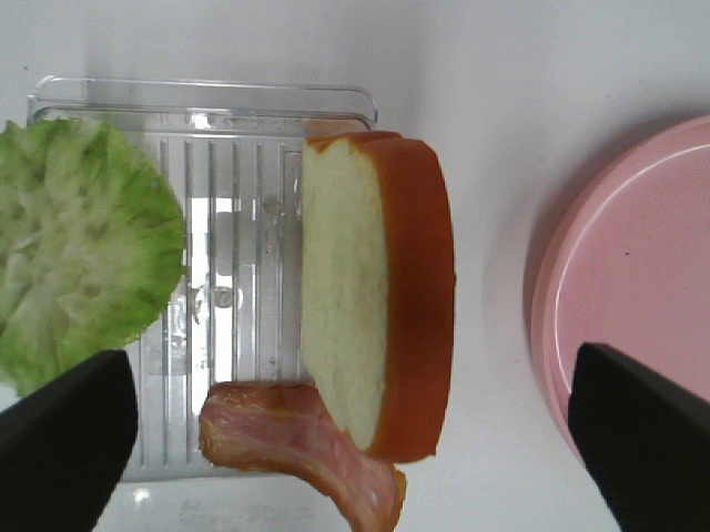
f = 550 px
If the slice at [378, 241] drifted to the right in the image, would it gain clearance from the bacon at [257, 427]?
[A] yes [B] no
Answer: [A] yes
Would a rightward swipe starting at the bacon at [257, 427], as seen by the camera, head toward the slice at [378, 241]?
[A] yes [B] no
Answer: [A] yes
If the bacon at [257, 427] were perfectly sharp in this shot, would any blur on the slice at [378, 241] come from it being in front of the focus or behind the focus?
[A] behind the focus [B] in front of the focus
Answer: [B] in front of the focus
